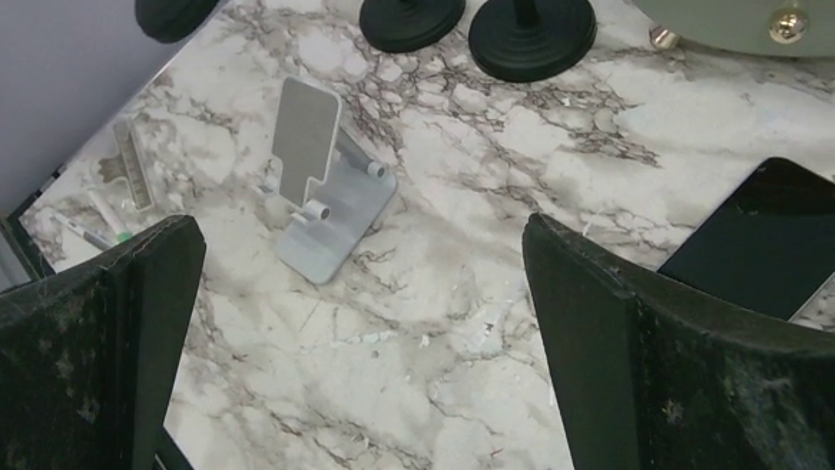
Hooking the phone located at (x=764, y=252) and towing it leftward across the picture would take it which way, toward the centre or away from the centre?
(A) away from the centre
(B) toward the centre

B

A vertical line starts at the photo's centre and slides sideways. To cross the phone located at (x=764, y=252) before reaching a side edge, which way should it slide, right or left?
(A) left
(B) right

B

